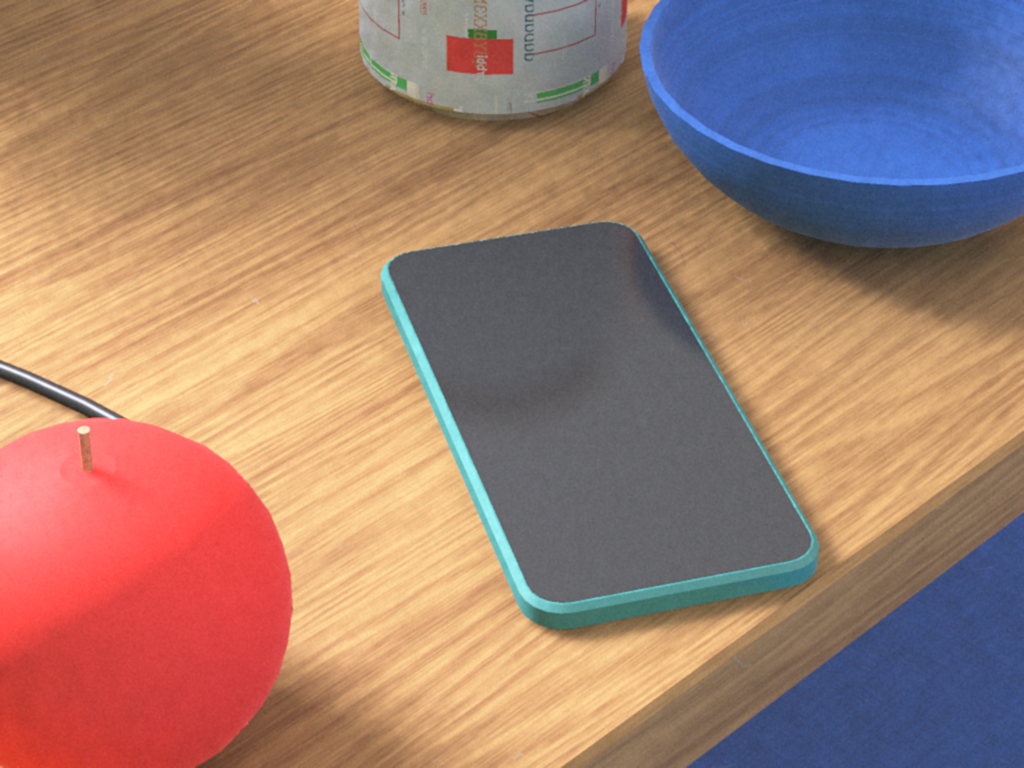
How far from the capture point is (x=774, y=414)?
0.72 m

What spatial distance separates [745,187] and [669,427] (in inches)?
3.32

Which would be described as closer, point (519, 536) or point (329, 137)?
point (519, 536)

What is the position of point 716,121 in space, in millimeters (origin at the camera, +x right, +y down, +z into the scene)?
(60, -78, 809)

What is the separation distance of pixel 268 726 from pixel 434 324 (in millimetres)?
150

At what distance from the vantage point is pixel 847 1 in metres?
0.84

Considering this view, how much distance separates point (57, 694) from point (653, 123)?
0.34 m

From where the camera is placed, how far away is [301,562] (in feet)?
2.19

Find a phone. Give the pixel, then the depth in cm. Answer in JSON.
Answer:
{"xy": [594, 427], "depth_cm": 69.7}

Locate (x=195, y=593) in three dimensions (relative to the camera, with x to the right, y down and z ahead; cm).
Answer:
(-6.5, 4.3, 56.5)

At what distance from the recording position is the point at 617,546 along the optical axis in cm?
66.0

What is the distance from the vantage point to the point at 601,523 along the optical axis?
667mm

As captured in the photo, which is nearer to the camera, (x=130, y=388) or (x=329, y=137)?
(x=130, y=388)

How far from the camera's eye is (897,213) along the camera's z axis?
73.2cm

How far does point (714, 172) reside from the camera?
2.472 ft

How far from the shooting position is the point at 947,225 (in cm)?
74.0

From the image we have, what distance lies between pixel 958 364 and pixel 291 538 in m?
0.19

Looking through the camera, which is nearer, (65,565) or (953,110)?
(65,565)
